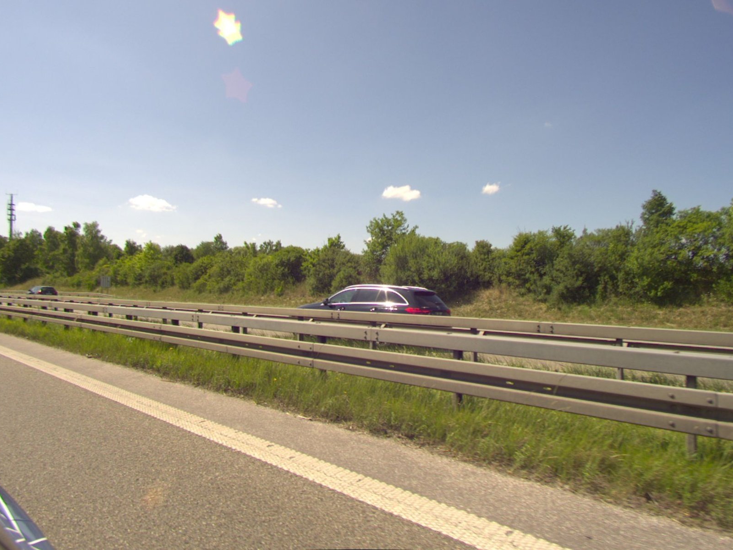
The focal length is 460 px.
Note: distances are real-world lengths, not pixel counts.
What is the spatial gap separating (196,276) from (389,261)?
114 ft

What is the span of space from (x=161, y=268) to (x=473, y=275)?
51.7 metres

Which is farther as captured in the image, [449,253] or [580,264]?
[449,253]

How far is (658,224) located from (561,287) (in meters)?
6.77

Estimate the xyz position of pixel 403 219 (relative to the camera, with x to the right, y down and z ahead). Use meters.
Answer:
(3.45, -5.03, 42.64)

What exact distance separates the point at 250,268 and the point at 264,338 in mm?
47152

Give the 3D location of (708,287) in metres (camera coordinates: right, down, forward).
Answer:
(19.64, 0.71, 26.42)

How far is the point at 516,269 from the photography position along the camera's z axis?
3290cm

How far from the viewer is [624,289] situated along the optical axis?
27.9 metres

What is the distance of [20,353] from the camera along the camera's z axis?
960cm

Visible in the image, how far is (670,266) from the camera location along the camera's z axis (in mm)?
26122

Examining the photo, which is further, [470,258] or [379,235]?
[379,235]

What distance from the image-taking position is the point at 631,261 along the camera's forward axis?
2736 centimetres

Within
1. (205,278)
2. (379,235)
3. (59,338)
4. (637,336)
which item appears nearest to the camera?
(637,336)

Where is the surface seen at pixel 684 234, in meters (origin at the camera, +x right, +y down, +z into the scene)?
(18.21, -2.23, 26.31)

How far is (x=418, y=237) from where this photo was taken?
120 feet

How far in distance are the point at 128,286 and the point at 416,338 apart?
263 ft

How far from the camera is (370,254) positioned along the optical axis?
42.3 metres

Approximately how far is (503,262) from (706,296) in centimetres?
1253

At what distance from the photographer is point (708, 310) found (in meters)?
24.7

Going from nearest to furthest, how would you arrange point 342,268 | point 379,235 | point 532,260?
point 532,260 < point 379,235 < point 342,268

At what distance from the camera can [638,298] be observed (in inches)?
1071

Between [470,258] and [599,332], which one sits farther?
[470,258]
